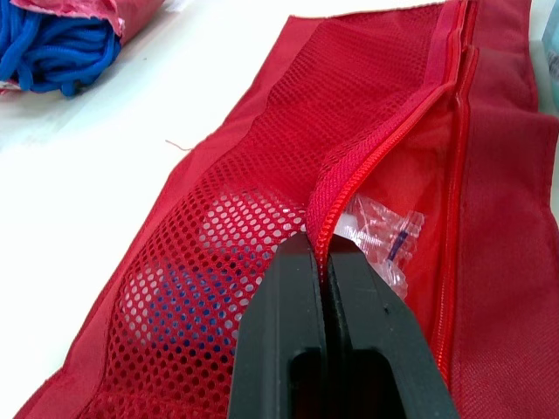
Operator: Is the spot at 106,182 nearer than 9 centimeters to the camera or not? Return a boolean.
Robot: false
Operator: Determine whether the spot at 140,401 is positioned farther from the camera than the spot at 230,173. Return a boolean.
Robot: false
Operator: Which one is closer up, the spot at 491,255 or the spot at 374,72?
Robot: spot at 491,255
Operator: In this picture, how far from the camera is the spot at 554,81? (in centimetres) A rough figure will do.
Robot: 19
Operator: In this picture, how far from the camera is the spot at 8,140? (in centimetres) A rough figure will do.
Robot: 28
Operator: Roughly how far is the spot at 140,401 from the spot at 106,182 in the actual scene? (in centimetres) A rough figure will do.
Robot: 15
